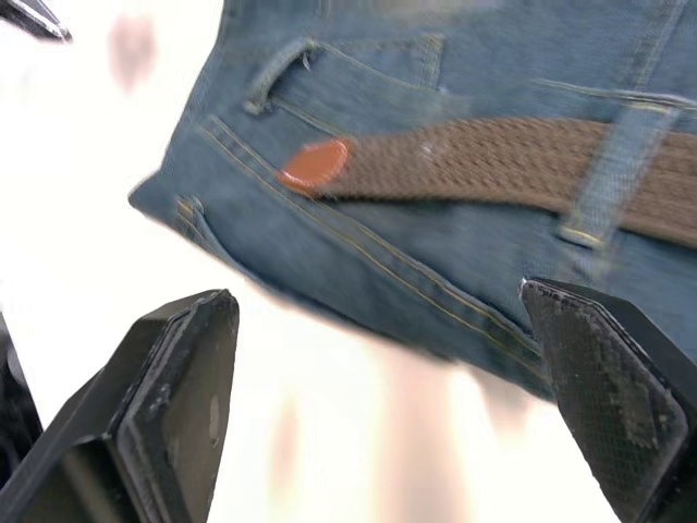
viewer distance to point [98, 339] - 258 millimeters.
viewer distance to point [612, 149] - 145 millimeters.
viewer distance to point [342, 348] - 195 millimeters.
